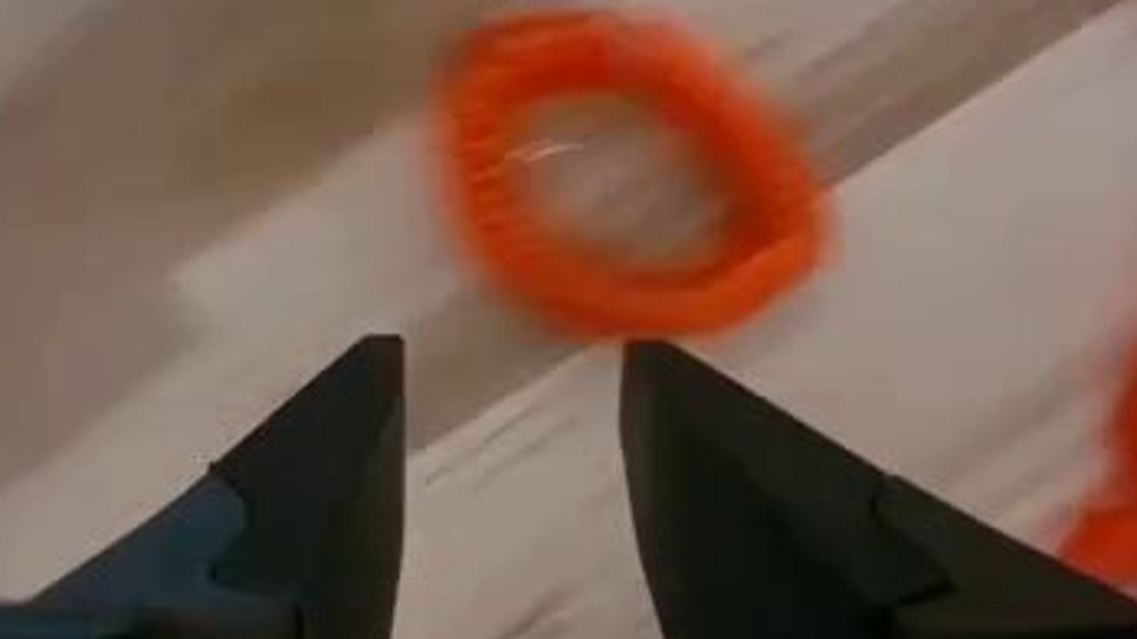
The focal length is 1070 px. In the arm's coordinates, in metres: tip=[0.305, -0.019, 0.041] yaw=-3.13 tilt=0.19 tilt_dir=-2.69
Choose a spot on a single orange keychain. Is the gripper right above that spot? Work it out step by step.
Single orange keychain: at (627, 172)
Spot straight below the gripper: (467, 284)
Gap right in the image ≈ 0.022 m
Gap up in the image ≈ 0.015 m
Image right, in the arm's axes = (cos(yaw), sin(yaw)) = (cos(-3.13), sin(-3.13)) = (-1.000, -0.012)
Image up, in the arm's axes = (-sin(yaw), cos(yaw)) = (0.012, -1.000)
Move = gap right × image right + gap up × image up = 0.022 × (-1.000, -0.012) + 0.015 × (0.012, -1.000) = (-0.022, -0.015) m
New position = tip + move = (0.305, -0.019) + (-0.022, -0.015) = (0.283, -0.034) m
Length of the move = √((-0.022)² + (-0.015)²) = 0.027 m
Lined up (within 0.02 m)? 0.027 ≥ 0.02, so no
